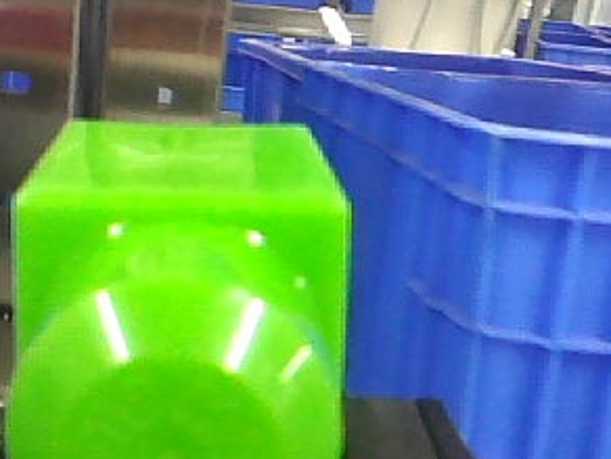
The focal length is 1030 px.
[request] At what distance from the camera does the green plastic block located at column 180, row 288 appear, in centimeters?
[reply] 8.8 cm
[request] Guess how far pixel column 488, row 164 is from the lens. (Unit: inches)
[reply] 14.9 in
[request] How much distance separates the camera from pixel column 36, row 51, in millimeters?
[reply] 374 mm
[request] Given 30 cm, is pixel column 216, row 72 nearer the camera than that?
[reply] no
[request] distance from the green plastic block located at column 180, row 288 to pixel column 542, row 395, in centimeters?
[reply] 33.4 cm
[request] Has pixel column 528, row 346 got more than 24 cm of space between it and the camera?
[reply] yes
